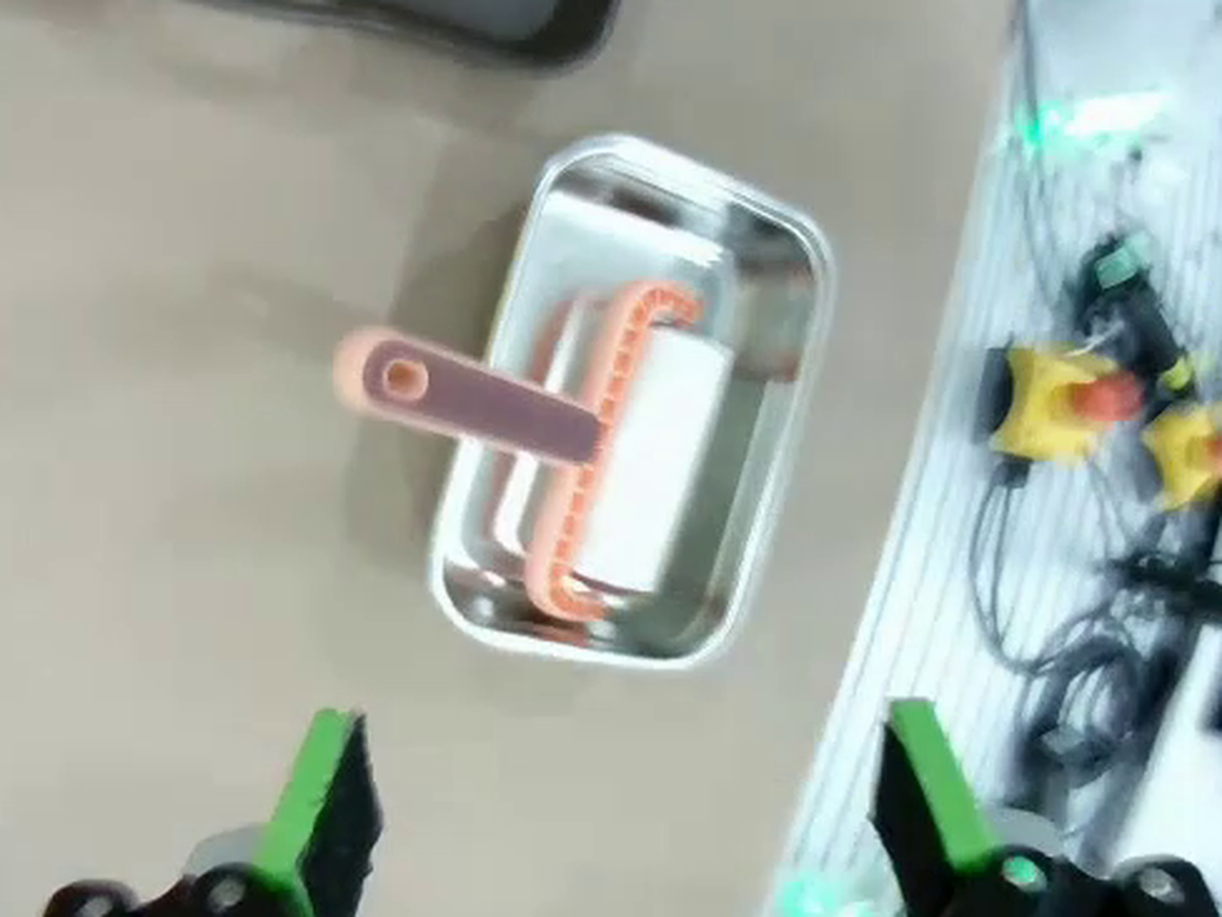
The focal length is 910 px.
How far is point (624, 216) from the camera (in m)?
0.369
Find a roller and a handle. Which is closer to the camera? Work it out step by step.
Roller: pixel (594, 499), depth ≈ 34.3 cm
Handle: pixel (416, 384), depth ≈ 26.0 cm
Comparison: 26.0 < 34.3
Closer to the camera: handle
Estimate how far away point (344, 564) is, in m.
0.352
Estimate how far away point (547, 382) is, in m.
0.364
